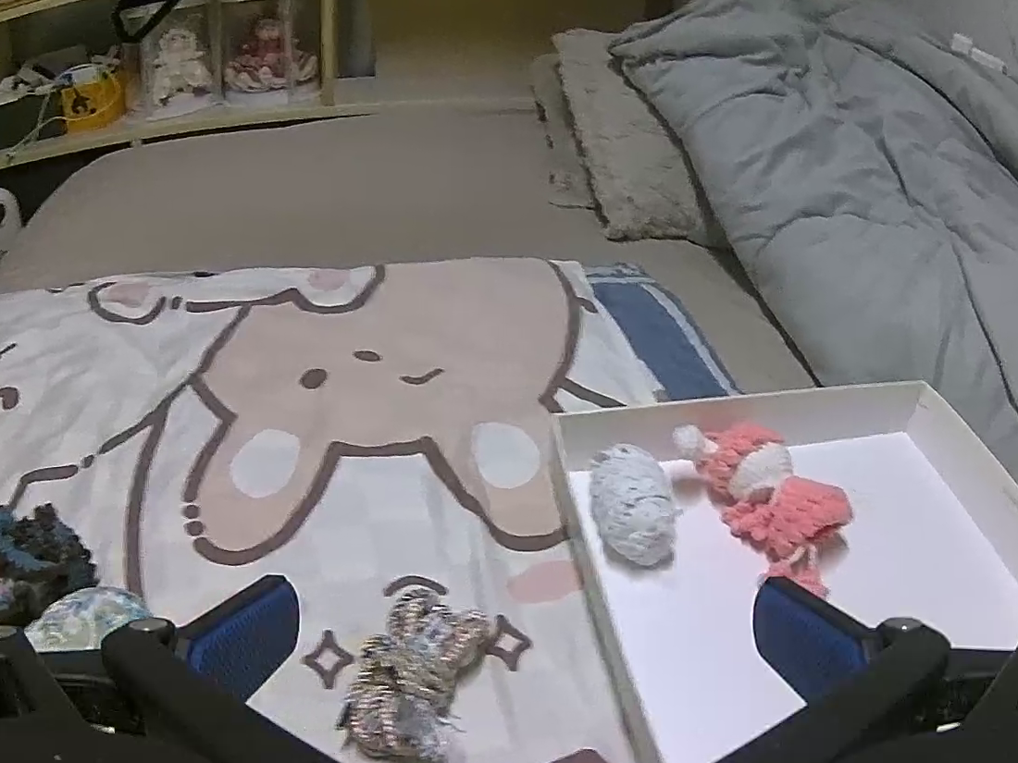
Question: If you cut the photo in half but wanted to keep the pink-and-white crocheted toy at column 776, row 508, which half would you keep, left or right?
(A) left (B) right
Answer: (B) right

Question: Which vertical rule-of-thirds line is the pink-and-white crocheted toy at column 776, row 508 nearer to: right or left?
(A) right (B) left
Answer: (A) right

